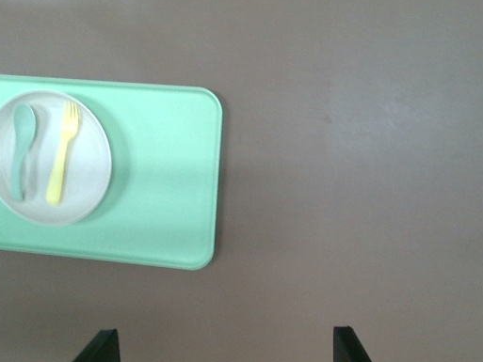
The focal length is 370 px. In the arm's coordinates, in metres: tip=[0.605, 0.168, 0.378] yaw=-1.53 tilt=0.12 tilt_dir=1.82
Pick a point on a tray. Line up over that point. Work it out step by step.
Tray: at (165, 180)
Spot straight below the gripper: (270, 205)
Error right in the image ≈ -0.156 m
Error up in the image ≈ 0.039 m
Image right, in the arm's axes = (cos(yaw), sin(yaw)) = (cos(-1.53), sin(-1.53)) = (0.041, -0.999)
Image up, in the arm's axes = (-sin(yaw), cos(yaw)) = (0.999, 0.041)
Move = error right · image right + error up · image up = -0.156 · (0.041, -0.999) + 0.039 · (0.999, 0.041) = (0.033, 0.157) m
Goal = tip + move = (0.605, 0.168) + (0.033, 0.157) = (0.638, 0.325) m
Distance to move = √(0.033² + 0.157²) = 0.160 m
Lined up before the move (within 0.02 m)? 0.160 ≥ 0.02, so no
